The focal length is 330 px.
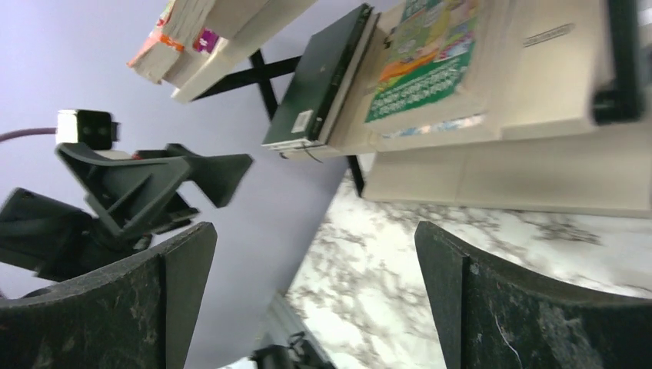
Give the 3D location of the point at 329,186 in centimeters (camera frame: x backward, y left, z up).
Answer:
(-88.0, -0.3, 0.1)

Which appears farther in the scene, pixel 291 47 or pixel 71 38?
pixel 291 47

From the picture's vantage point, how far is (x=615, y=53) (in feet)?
0.706

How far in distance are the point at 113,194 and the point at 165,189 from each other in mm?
57

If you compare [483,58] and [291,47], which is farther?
[291,47]

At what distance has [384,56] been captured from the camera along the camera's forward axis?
468 mm

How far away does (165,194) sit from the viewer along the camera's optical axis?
269 mm

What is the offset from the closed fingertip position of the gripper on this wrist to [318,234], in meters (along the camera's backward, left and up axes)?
(-0.695, 0.018, -0.101)

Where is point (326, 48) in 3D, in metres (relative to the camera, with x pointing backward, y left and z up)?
(-0.496, 0.003, 0.207)

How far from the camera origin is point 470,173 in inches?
20.93

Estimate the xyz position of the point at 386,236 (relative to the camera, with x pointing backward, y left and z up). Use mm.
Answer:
(-658, -114, -98)

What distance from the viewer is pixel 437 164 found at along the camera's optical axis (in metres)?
0.590

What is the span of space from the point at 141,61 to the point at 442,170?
0.473 meters

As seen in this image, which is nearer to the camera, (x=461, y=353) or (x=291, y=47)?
(x=461, y=353)

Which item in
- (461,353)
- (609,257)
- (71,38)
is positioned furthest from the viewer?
(71,38)

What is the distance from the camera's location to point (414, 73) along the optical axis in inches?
12.54

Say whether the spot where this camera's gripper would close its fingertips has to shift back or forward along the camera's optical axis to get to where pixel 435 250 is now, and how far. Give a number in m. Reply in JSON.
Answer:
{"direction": "back", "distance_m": 0.026}

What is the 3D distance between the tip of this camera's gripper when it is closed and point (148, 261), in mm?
70

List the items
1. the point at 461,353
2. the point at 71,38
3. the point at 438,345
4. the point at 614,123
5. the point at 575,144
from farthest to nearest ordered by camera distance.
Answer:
the point at 71,38 → the point at 438,345 → the point at 575,144 → the point at 614,123 → the point at 461,353

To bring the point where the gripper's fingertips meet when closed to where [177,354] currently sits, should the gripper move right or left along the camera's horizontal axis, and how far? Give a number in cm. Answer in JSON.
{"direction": "left", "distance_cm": 4.4}

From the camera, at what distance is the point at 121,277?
0.276ft

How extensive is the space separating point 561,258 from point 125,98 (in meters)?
0.756

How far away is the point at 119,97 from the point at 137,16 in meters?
0.153

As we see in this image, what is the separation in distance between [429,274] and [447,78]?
7.80 inches

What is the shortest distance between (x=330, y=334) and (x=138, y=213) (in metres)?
0.508

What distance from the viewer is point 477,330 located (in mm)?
90

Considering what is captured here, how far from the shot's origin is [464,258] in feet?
0.324
